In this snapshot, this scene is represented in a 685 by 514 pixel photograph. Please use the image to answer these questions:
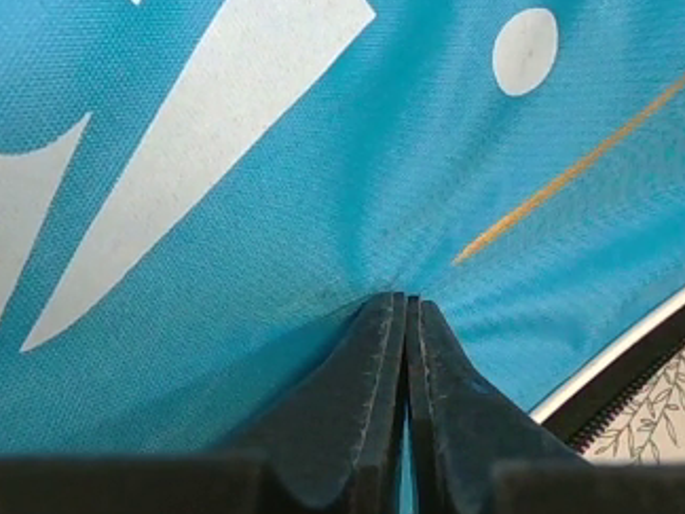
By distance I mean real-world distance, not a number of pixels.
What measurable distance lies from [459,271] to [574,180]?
0.029m

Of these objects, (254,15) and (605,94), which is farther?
(605,94)

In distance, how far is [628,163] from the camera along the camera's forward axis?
159mm

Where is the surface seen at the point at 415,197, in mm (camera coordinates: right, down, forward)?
(12, -10, 139)

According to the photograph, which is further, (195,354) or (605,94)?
(605,94)

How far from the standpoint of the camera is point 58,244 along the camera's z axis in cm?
11.4

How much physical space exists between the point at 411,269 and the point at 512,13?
47mm

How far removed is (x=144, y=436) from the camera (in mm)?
130

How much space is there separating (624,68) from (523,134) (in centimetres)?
2.5

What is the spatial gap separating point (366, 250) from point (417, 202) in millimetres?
12

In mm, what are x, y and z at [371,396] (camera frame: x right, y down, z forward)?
(3, 16, 97)

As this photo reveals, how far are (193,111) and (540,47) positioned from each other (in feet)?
0.205

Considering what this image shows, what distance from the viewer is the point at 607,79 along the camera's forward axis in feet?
0.491

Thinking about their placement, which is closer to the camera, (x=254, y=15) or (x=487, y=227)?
(x=254, y=15)

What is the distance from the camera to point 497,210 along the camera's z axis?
0.486 ft

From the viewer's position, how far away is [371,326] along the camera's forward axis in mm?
127

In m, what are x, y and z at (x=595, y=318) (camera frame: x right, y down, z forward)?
(0.050, 0.012, 0.161)

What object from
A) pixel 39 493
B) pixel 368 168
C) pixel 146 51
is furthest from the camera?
pixel 368 168

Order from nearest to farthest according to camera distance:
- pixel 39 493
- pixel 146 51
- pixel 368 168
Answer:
pixel 39 493
pixel 146 51
pixel 368 168

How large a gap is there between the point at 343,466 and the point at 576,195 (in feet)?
0.305

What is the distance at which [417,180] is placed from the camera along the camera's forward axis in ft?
0.451

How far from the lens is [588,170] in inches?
6.10

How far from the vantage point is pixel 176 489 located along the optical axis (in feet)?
0.124
